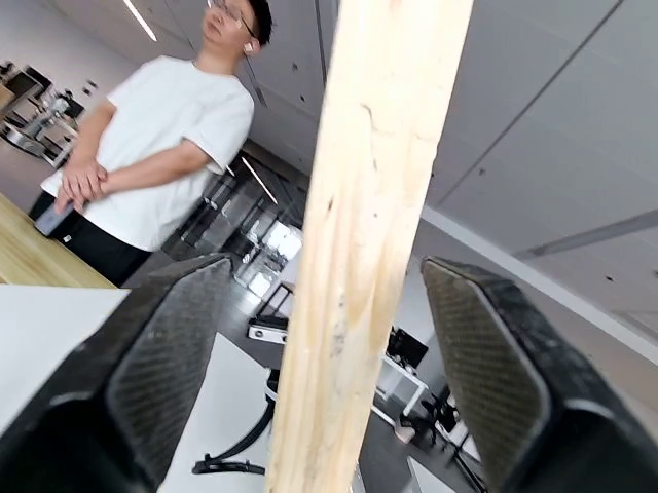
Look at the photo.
**For this photo, is the spot at (312, 282) or the spot at (178, 93) closer to the camera?**
the spot at (312, 282)

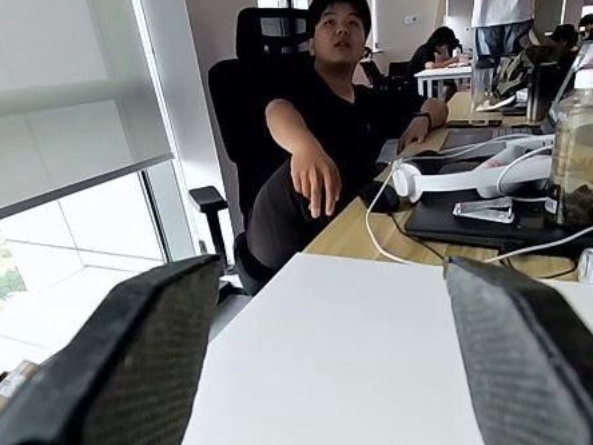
**For this photo, is the spot at (391, 219) or the spot at (397, 263) closer to the camera?**
the spot at (397, 263)

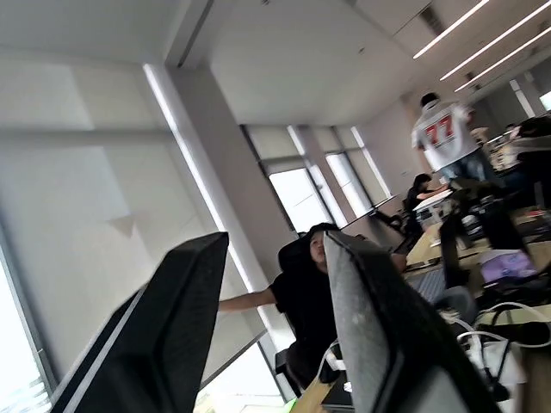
**For this photo, is the spot at (371, 261) or the spot at (28, 256) closer to the camera?**
the spot at (371, 261)

